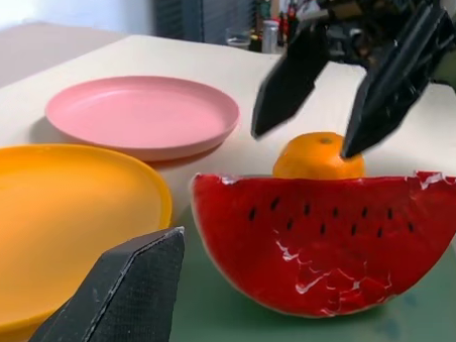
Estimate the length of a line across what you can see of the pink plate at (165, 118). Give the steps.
Physical size ≈ 19.2 cm
Edges: (45, 112), (236, 123)
Apparent size = √((236 − 45)² + (123 − 112)²) = 191 px
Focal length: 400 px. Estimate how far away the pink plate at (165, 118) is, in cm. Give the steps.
Depth = focal length × physical size ÷ apparent size = 400 × 19.2 ÷ 191 = 40.2 cm
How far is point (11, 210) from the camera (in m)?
0.288
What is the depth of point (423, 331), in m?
0.236
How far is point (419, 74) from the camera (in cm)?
17.3
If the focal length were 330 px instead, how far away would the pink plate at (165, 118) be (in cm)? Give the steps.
Depth = focal length × physical size ÷ apparent size = 330 × 19.2 ÷ 191 = 33.2 cm
